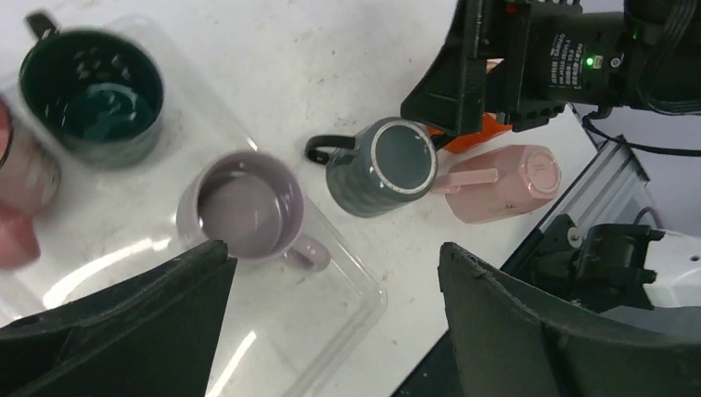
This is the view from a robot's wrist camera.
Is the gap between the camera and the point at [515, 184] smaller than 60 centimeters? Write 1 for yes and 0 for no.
1
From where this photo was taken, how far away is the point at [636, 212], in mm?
Maybe 653 millimeters.
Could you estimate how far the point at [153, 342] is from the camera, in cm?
It's 9 centimeters away.
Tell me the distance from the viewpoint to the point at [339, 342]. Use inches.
Depth: 16 inches.
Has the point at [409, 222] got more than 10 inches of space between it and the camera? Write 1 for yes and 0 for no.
1
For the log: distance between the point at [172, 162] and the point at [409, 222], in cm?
Around 26 centimeters.
